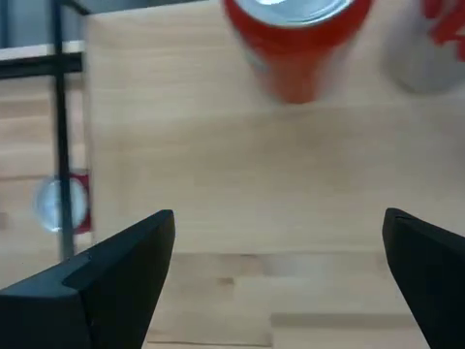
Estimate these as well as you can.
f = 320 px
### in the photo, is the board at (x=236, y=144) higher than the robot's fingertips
Yes.

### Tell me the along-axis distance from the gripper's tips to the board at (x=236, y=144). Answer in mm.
About 136 mm.

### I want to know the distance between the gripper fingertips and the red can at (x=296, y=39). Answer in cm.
Looks like 6.9 cm.

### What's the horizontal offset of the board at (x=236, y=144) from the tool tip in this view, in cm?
From here, 2.4 cm to the left.

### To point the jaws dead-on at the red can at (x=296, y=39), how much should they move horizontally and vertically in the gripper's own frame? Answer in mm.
You'd move 5 mm to the right and 61 mm up.

